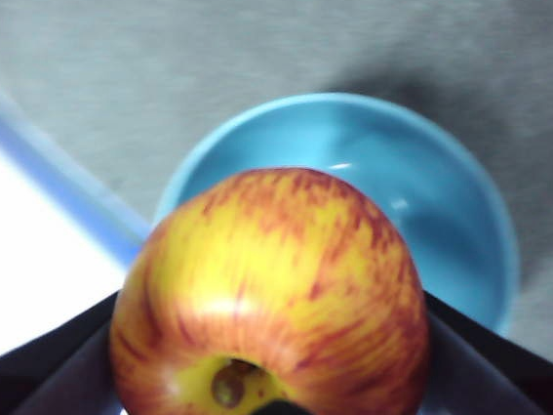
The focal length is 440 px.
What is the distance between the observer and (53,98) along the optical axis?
0.759 ft

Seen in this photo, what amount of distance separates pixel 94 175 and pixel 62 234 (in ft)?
0.14

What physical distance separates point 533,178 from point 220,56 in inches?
5.64

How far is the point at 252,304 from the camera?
0.249 ft

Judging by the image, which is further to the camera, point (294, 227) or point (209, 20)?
point (209, 20)

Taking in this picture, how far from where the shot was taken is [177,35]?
0.21 metres

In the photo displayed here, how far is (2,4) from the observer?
23.0 centimetres

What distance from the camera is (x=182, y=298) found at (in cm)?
7.8

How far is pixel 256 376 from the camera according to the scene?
0.286ft

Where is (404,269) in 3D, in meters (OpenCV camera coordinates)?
(0.025, 0.012, 0.088)

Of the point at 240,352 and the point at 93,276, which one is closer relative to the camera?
the point at 240,352

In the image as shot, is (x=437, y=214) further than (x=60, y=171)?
No

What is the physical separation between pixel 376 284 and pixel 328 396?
0.02 meters

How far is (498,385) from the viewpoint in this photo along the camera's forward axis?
8.2 cm

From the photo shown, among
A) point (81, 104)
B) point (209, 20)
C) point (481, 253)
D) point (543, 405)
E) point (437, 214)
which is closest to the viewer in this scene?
point (543, 405)

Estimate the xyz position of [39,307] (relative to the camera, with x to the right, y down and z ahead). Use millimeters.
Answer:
(-138, 58, 258)

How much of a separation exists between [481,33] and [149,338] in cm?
16.6

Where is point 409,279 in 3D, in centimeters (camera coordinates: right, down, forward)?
(2.6, 1.4, 8.8)

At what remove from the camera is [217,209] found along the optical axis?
8.5cm

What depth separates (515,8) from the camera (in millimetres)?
169

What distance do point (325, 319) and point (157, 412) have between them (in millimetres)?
38

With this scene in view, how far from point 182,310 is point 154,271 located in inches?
0.41

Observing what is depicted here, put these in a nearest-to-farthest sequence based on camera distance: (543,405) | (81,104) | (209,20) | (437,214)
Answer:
(543,405), (437,214), (209,20), (81,104)
